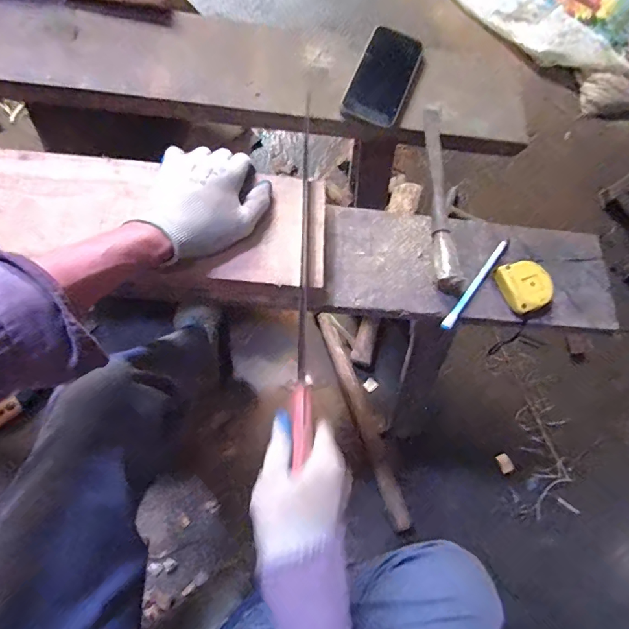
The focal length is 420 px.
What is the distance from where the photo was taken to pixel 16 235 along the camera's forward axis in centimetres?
42.6

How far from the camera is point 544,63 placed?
1277mm

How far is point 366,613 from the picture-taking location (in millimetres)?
456

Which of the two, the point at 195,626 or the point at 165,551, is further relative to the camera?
the point at 165,551

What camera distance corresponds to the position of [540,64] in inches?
50.39

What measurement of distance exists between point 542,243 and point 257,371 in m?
0.586

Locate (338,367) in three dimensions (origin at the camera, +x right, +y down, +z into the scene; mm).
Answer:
(51, 113, 898)

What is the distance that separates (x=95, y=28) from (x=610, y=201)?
3.979 feet

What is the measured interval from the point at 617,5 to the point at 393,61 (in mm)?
1265

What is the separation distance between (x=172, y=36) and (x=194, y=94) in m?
0.090

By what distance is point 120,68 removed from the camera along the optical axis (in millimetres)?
540

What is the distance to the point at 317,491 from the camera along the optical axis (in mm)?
332

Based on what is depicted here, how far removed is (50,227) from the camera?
43.0 cm

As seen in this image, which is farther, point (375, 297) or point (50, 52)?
point (50, 52)

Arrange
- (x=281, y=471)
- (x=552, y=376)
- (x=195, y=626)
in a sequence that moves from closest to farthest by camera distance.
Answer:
(x=281, y=471)
(x=195, y=626)
(x=552, y=376)

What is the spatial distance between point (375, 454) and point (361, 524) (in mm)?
136

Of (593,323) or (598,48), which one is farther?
(598,48)

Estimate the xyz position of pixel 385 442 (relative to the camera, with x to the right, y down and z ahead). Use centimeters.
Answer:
(14.6, 26.4, 86.7)

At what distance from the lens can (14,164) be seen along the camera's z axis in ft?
1.434

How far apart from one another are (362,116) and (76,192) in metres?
0.354

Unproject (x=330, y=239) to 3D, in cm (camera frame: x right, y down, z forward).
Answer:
(1.9, -8.8, 49.3)

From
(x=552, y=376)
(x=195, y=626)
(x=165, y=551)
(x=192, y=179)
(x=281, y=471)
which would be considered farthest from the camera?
(x=552, y=376)

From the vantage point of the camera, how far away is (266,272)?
1.432 feet
